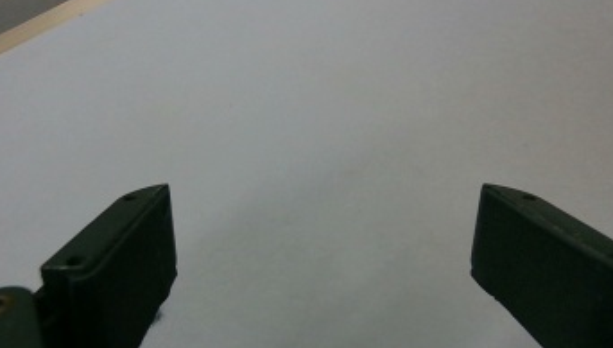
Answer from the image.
What is the distance between the camera and pixel x=115, y=8? (in millimetres)
Answer:
365 millimeters
How far does the camera sit from pixel x=597, y=185? (in millimetres)
Answer:
181 millimeters
For pixel x=570, y=192 and pixel x=169, y=178, which is farther from the camera?
Answer:
Pixel x=169, y=178
Does pixel x=232, y=94 sit beyond the 200 millimeters mark from the camera?
Answer:
Yes
